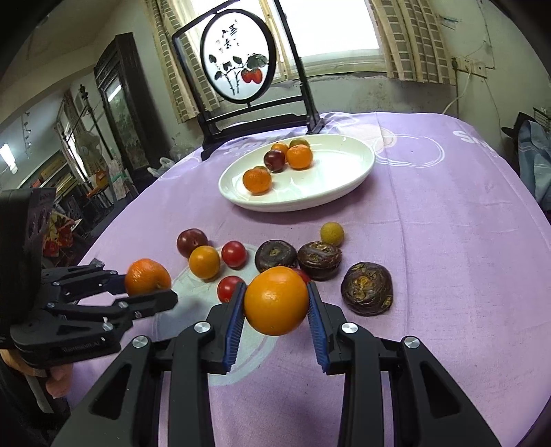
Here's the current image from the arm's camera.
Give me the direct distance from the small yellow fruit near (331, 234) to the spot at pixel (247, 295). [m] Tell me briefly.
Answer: Best guess: 0.130 m.
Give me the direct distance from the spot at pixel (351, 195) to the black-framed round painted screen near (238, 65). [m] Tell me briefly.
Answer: Best guess: 0.470 m.
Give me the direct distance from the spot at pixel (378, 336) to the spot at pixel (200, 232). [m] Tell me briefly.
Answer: Best guess: 0.228 m.
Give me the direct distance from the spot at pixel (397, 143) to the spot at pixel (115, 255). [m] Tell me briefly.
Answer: Best guess: 0.606 m.
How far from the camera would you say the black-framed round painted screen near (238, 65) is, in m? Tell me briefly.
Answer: Roughly 0.426 m from the viewpoint.
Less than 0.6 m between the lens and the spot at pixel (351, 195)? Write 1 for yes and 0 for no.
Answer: 1
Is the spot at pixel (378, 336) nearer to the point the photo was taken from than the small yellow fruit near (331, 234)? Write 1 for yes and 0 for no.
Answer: 1
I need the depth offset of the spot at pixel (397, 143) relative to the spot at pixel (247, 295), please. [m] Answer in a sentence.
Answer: The spot at pixel (397, 143) is farther by 0.234 m.
